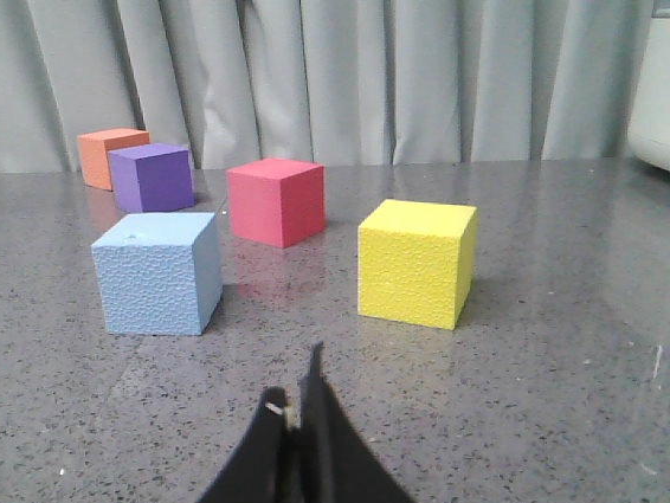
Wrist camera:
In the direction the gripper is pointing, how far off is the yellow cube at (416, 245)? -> 22.2 centimeters
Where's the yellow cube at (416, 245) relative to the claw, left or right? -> right
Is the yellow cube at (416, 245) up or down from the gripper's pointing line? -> down
